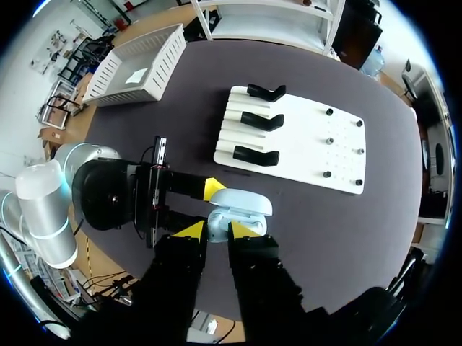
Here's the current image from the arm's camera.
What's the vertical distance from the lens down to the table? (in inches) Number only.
10.1

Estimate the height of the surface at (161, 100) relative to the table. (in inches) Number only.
0.0

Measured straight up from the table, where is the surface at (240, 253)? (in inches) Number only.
7.0

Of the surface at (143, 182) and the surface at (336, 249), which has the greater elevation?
surface at (143, 182)

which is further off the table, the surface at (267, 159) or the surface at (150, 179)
surface at (150, 179)

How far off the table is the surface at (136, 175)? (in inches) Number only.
5.0

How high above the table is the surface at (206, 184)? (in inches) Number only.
4.9

